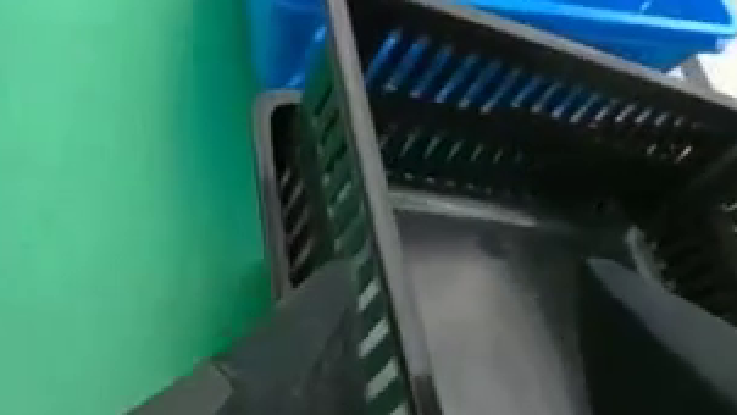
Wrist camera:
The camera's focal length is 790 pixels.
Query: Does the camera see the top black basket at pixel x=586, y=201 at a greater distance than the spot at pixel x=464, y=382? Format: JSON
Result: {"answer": true}
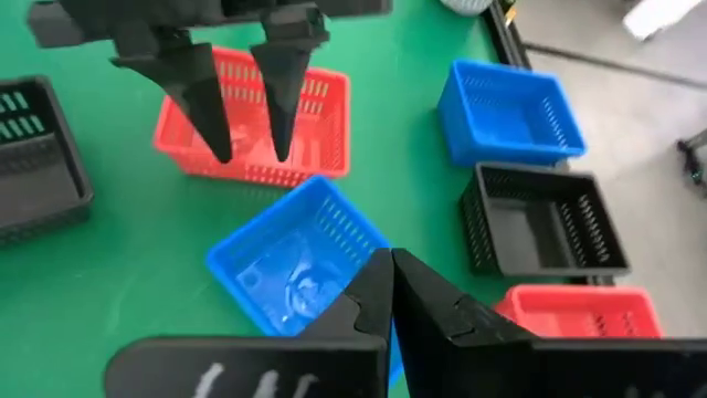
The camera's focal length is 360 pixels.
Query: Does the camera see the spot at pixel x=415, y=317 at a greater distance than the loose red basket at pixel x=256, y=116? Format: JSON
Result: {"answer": false}
